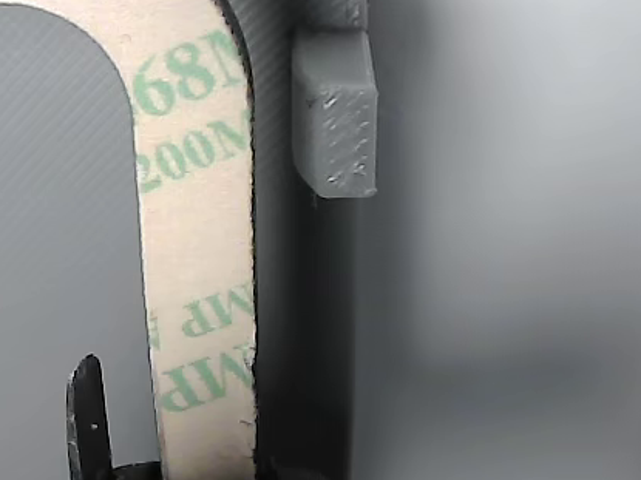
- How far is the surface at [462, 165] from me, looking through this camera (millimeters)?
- 187 millimeters
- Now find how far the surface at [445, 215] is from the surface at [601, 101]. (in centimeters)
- 3.6 centimeters
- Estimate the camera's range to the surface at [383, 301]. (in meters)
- 0.201 meters
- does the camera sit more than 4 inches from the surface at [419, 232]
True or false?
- True
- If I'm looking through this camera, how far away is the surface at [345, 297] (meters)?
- 0.149 meters
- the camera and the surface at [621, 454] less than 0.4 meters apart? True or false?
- True
